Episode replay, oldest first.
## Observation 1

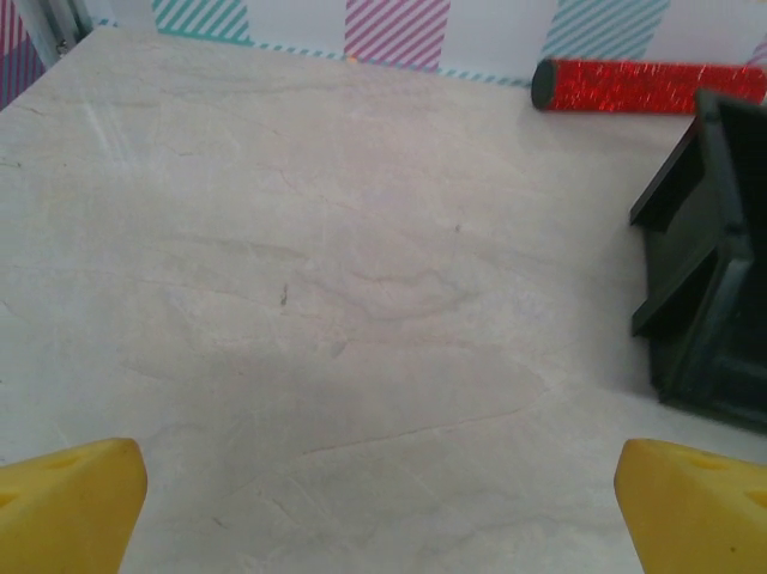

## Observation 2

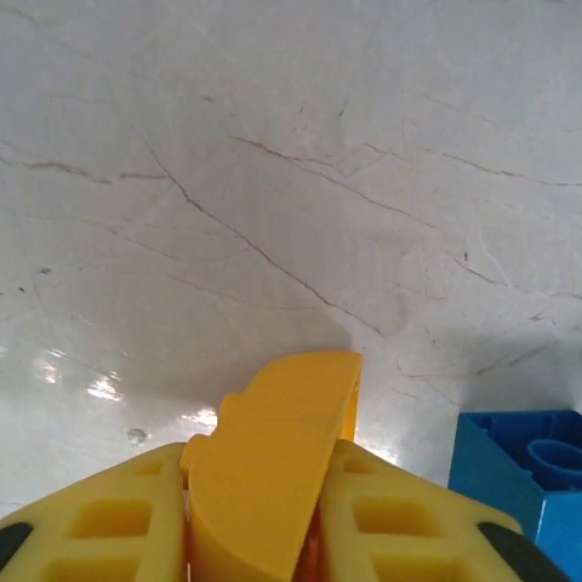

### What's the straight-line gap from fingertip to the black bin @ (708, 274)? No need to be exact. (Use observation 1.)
Approximately 183mm.

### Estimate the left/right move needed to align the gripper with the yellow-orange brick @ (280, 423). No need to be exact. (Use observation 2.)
That's 5mm right.

